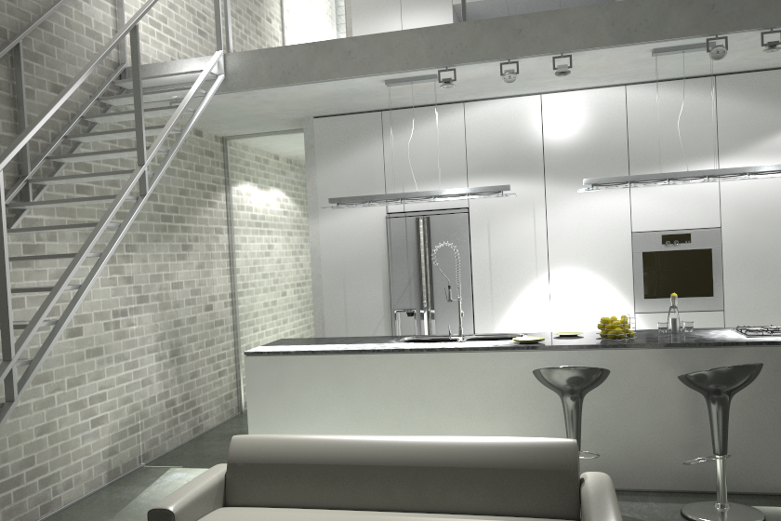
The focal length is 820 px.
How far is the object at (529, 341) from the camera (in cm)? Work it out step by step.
Edge pixels: (513, 341), (542, 341)
Actual span ≈ 20.3 cm
Span in pixels = 542 - 513 = 29 px
Distance = focal length × actual span / span in pixels = 820 × 20.3 / 29 = 574.0 cm
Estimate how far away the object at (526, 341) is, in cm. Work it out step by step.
Edge pixels: (513, 341), (542, 342)
Actual span ≈ 20.1 cm
Span in pixels = √((542 - 513)² + (342 - 341)²) = 29 px
Distance = focal length × actual span / span in pixels = 820 × 20.1 / 29 = 568.3 cm
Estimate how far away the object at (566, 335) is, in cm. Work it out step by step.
Edge pixels: (552, 335), (583, 334)
Actual span ≈ 22.7 cm
Span in pixels = √((583 - 552)² + (335 - 334)²) = 31 px
Distance = focal length × actual span / span in pixels = 820 × 22.7 / 31 = 600.5 cm
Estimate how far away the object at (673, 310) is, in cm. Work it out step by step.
Edge pixels: (673, 292), (673, 333)
Actual span ≈ 29.2 cm
Span in pixels = 333 - 292 = 41 px
Distance = focal length × actual span / span in pixels = 820 × 29.2 / 41 = 584.0 cm
